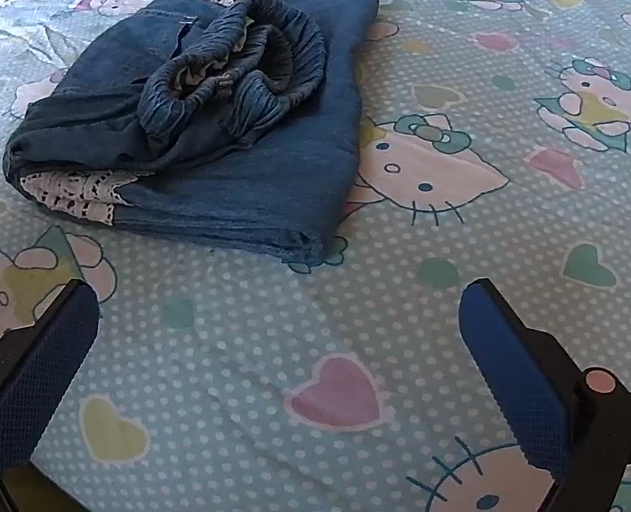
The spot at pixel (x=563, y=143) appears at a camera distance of 229 mm.
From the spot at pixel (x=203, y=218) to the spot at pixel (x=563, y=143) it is 205 mm.
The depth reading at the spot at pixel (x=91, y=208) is 204 mm.
